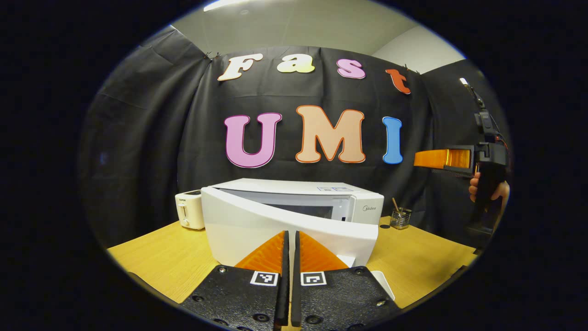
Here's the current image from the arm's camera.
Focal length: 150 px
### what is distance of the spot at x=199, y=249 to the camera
0.317 meters.

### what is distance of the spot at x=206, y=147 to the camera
0.683 meters.

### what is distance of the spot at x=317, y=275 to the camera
0.062 meters.

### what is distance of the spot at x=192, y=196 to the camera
0.457 meters.

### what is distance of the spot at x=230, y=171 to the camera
0.691 meters.

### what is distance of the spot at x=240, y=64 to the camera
0.700 meters.

